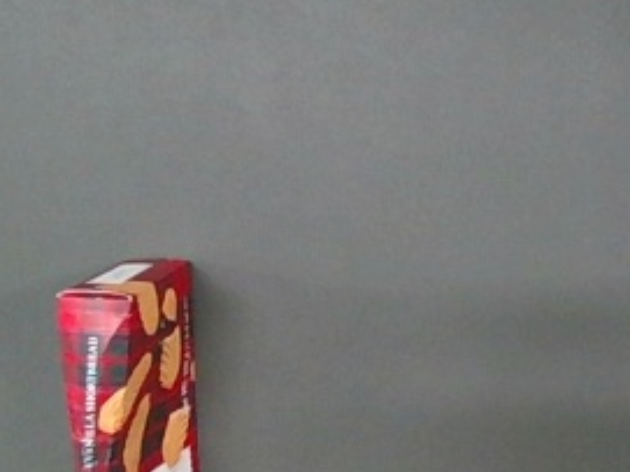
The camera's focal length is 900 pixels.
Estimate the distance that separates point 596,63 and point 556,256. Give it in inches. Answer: ~4.7 inches
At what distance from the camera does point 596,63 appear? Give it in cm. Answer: Looks like 52.7 centimeters.
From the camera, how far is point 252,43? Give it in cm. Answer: 55.2 centimeters, roughly.
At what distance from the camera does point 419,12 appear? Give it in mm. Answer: Depth: 537 millimeters.
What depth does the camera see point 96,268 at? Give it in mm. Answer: The depth is 579 millimeters.
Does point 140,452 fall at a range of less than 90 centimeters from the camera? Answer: yes
